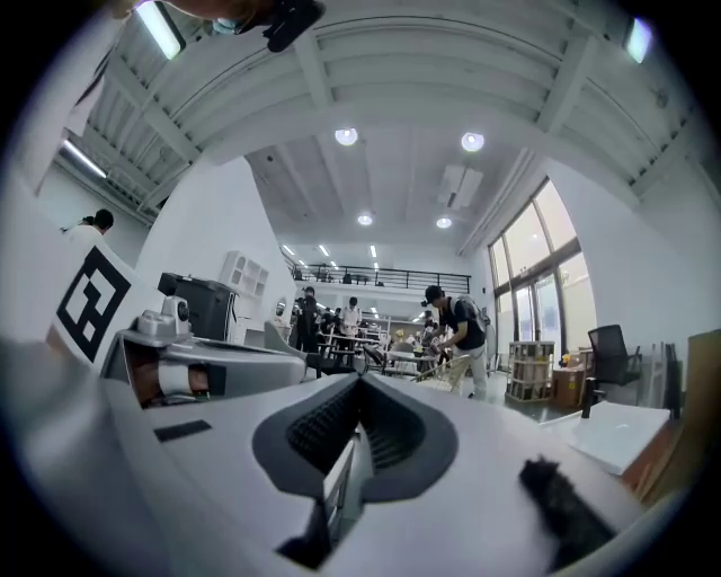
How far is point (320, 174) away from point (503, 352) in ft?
27.608

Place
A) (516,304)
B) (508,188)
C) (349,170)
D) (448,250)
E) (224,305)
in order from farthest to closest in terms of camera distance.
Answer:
1. (448,250)
2. (349,170)
3. (516,304)
4. (508,188)
5. (224,305)

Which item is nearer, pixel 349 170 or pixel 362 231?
pixel 349 170

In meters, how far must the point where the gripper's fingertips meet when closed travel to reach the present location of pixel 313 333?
1.545

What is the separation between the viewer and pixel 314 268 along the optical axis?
745.0cm

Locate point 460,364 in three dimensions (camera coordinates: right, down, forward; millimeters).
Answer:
(662, 510, 1025)

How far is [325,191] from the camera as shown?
19.855 ft

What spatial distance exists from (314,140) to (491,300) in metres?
7.489

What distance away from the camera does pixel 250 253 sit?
308.5 cm

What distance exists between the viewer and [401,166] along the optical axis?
4.577 meters

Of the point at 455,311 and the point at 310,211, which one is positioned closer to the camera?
the point at 455,311

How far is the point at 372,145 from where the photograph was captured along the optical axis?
405.9 cm

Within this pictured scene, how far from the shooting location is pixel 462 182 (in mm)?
3866

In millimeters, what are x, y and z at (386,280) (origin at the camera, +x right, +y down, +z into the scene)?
(931, -440, 6855)

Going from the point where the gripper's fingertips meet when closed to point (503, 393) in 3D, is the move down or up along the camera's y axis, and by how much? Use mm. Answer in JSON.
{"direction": "down", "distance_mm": 1660}

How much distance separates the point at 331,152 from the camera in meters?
4.453

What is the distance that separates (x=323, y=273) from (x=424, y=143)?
19.515ft

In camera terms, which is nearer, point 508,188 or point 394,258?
point 508,188

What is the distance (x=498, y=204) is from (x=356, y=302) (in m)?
4.794

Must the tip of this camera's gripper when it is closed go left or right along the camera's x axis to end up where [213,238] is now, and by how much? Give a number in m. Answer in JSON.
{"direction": "left", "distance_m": 2.440}

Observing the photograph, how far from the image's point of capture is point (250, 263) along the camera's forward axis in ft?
9.510

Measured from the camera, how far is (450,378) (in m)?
1.069

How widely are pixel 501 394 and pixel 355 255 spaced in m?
6.880

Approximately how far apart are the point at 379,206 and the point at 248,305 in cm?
589.0

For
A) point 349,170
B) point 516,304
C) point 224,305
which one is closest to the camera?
point 224,305

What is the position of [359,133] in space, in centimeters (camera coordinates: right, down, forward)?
(-11.9, -437.1, 370.1)

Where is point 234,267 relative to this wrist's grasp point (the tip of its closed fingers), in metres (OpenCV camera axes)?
(-2.236, -0.456, 2.401)
